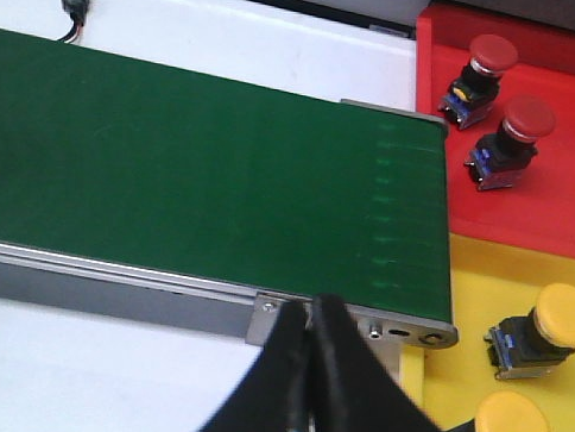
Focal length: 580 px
If a torch held at the camera lights two identical objects, which ends up lit more weakly, the yellow button at <511, 426> or the red button at <493, 51>? Answer: The red button.
Cutting away the image from the top down, is the red button at <493, 51> gone before the yellow button at <511, 426>? Answer: Yes.
